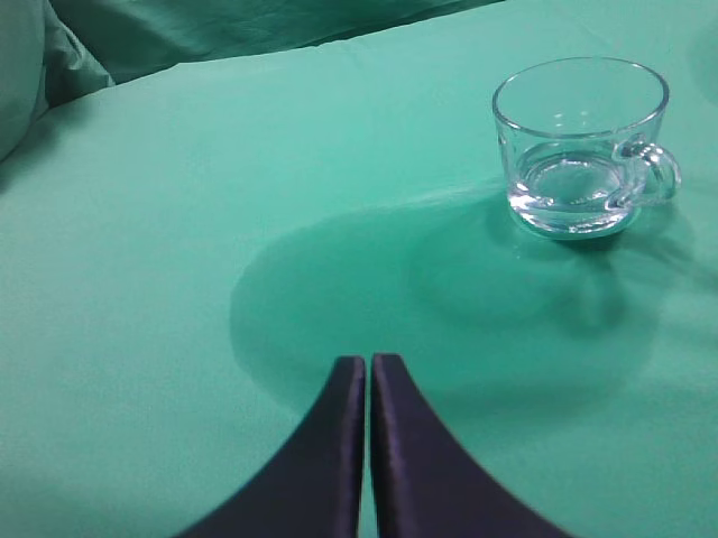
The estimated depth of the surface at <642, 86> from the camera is 31.7 centimetres.
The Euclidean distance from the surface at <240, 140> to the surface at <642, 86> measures 32.3 centimetres.
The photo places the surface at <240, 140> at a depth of 49.7 centimetres.
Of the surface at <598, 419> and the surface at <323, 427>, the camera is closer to the surface at <323, 427>.
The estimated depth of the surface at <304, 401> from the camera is 28.1 centimetres.
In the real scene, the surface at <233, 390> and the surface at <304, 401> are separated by 4.1 centimetres, point to point.
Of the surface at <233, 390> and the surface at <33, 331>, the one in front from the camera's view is the surface at <233, 390>.
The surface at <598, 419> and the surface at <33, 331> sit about 33.8 centimetres from each other.
